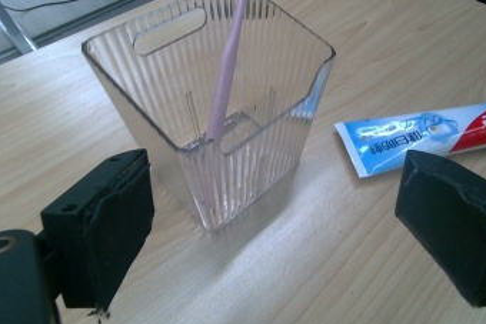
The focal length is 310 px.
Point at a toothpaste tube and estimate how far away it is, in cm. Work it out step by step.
Pixel: (442, 132)
Endpoints: (447, 108), (453, 153)
Span in the image = √((453 - 447)² + (153 - 108)²) = 45 px
Real span ≈ 3.9 cm
Distance from the camera = focal length · real span / span in the image = 310 · 3.9 / 45 = 26.9 cm
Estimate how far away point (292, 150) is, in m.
0.225
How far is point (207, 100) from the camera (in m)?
0.253
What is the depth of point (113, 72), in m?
0.179
